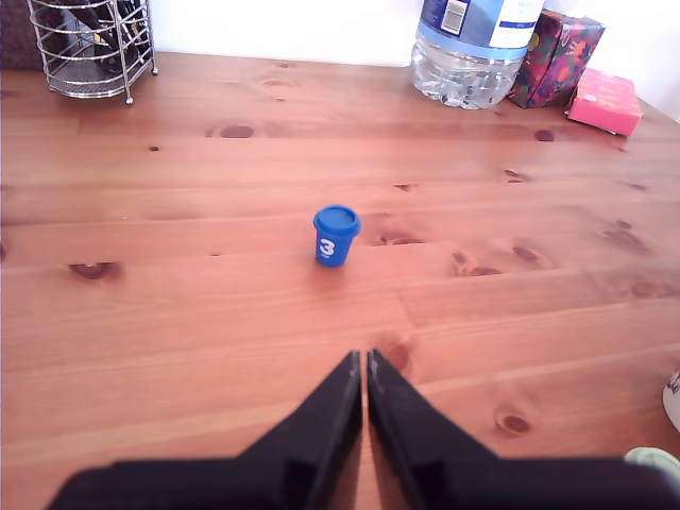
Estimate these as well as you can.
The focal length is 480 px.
The dark blue capsule at (336, 235) has a width of 2.7 centimeters.
At its longest, the dark blue capsule at (336, 235) measures roughly 4.6 centimeters.
The reddish-brown table at (211, 298) has a depth from the camera of 31.6 centimeters.
From where the picture was taken, the dark blue capsule at (336, 235) is about 32.4 centimeters away.
